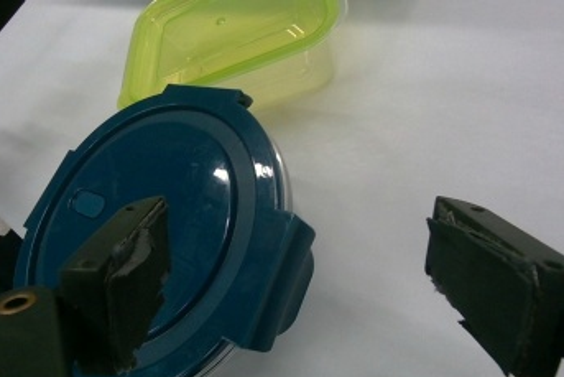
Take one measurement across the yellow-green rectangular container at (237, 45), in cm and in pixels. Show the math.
Physical size ≈ 14.7 cm
Edges: (127, 55), (331, 55)
Apparent size = 331 − 127 = 204 px
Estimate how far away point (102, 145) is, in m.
0.197
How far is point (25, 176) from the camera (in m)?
0.343
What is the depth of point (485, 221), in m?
0.078
